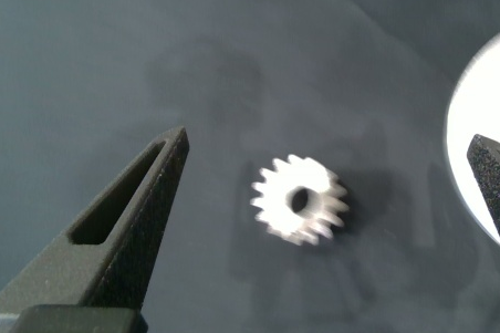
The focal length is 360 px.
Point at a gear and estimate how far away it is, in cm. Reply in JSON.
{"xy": [300, 181], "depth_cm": 17.7}
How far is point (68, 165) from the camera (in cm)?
21.3
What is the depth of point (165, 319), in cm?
20.1
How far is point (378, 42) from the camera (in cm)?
20.3
